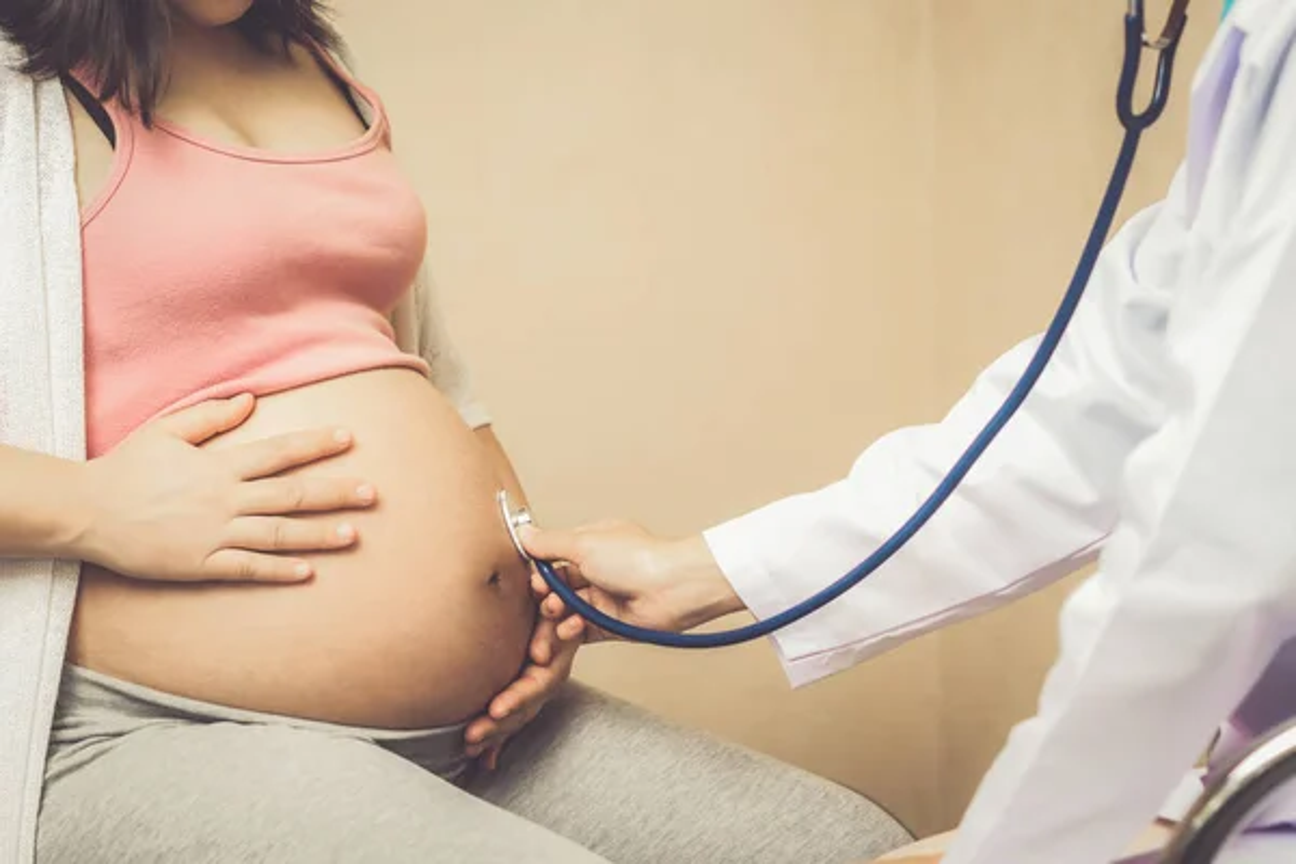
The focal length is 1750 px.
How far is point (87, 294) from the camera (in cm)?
101.6
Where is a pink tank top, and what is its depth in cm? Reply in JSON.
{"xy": [238, 268], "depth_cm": 104.3}
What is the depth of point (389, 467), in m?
1.054
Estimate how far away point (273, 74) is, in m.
1.180
